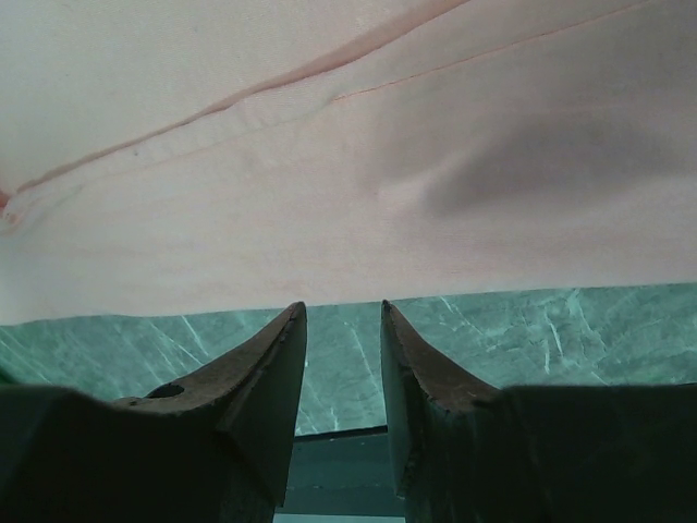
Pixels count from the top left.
Question: I want to know how far the hem seen at (327, 283) is from the spot at (588, 242). No need to be exact.
Answer: 121 mm.

Question: Does the camera see the hem seen at (327, 283) from a shorter distance than the spot at (1, 250)? Write 1 for yes and 0 for no.
Answer: 1

Question: The spot at (390, 290) — depth? No need to be exact.
Answer: 211 mm.

Question: Camera-to-spot at (515, 263) range? No need to be exact.
Answer: 178 mm.

Question: Need depth of the spot at (588, 242) from the camera. No need to be exact.
Answer: 161 mm.

Question: Is the spot at (258, 467) further back in the scene than the spot at (192, 157)? Write 1 for yes and 0 for no.
Answer: 0

Question: How far away from the viewer does the spot at (542, 90) sit? No need to be exact.
Answer: 134 mm.

